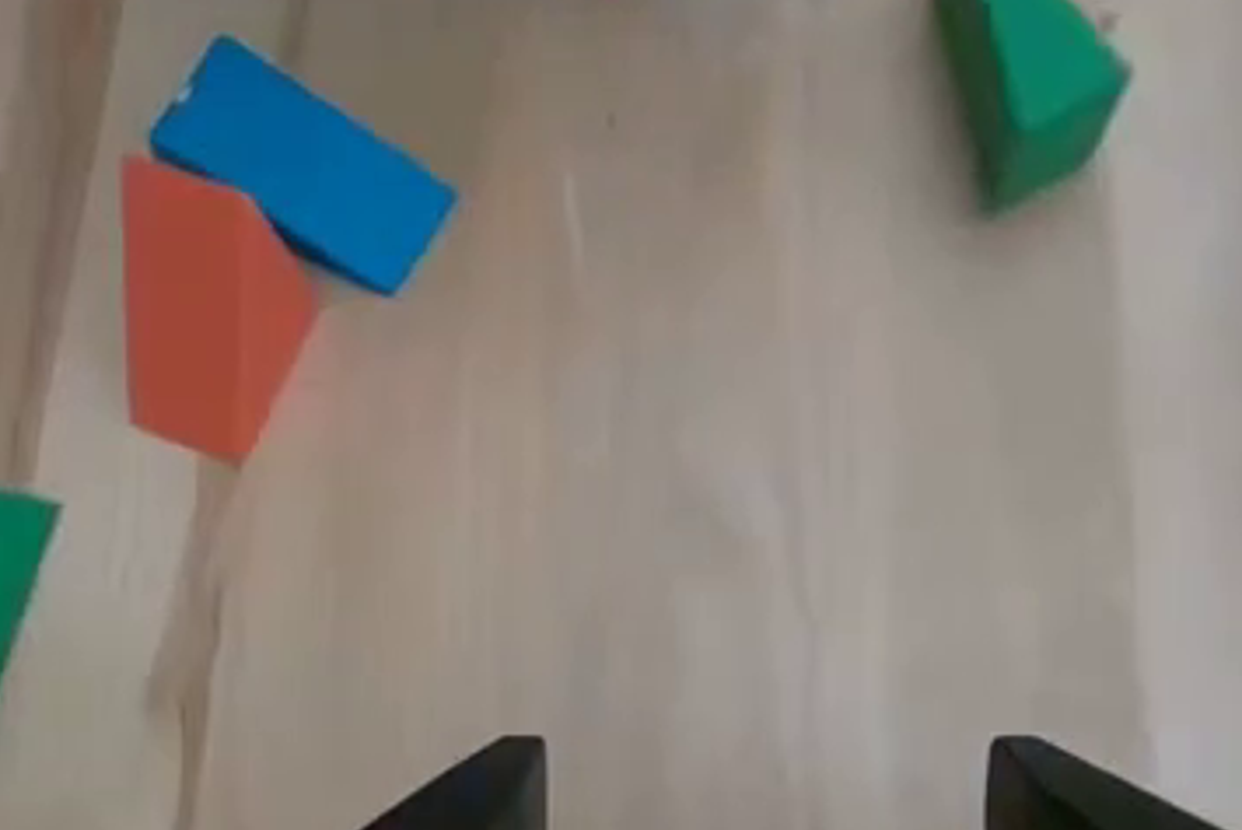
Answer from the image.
Question: Is there more horizontal room between the red wedge block at pixel 222,299 and the left edge of the photo than between it and the right edge?
Answer: no

Question: If this photo were cut into a left photo and a right photo, which one, left or right, would the red wedge block at pixel 222,299 mostly fit into?
Answer: left

